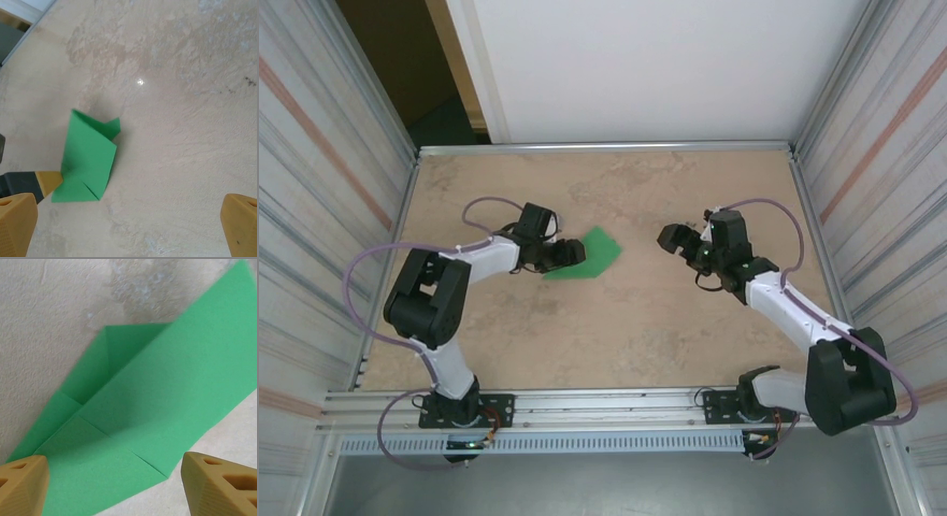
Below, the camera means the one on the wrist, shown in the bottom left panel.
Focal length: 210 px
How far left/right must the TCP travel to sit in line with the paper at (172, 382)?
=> Probably 4 cm right.
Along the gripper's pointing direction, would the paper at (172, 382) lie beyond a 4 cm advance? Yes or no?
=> Yes
